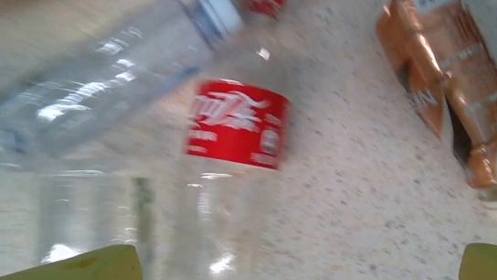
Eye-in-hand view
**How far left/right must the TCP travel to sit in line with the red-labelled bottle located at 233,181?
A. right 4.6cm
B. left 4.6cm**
B

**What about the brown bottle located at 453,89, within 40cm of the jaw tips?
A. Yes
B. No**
A

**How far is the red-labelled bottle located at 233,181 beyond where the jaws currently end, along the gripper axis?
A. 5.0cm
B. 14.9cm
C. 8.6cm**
B

